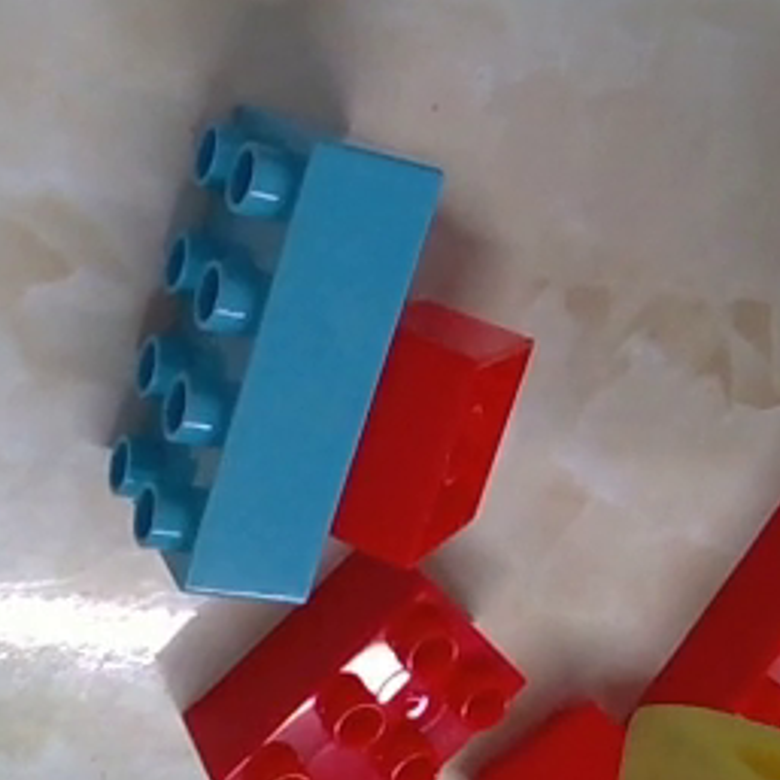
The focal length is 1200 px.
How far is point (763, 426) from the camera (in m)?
0.23
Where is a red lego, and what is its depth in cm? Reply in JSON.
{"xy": [338, 720], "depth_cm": 18.8}
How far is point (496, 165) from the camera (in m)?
0.19
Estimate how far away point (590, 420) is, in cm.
21.5
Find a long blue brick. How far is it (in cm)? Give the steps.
Pixel: (289, 274)
Endpoints: (183, 586), (328, 141)
Size in pixels = sqrt((328 - 183)^2 + (586 - 141)^2) = 468 px
Physical size: about 6.2 cm
Distance from the camera = focal length * physical size / size in pixels = 1200 * 6.2 / 468 = 15.9 cm
